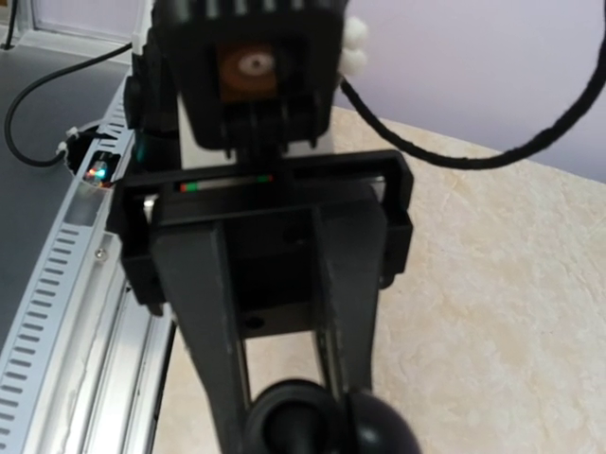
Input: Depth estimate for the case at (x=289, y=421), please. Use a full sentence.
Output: From the lens, the case at (x=289, y=421) is about 9.9 centimeters away.
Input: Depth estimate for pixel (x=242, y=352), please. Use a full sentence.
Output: From the lens, pixel (x=242, y=352) is about 13.3 centimeters away.
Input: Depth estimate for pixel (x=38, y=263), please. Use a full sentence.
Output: From the lens, pixel (x=38, y=263) is about 39.5 centimeters away.
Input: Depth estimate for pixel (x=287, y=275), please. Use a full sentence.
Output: From the lens, pixel (x=287, y=275) is about 16.5 centimeters away.
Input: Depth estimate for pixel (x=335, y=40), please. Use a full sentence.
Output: From the lens, pixel (x=335, y=40) is about 8.7 centimeters away.
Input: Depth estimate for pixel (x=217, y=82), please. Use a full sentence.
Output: From the lens, pixel (x=217, y=82) is about 9.6 centimeters away.
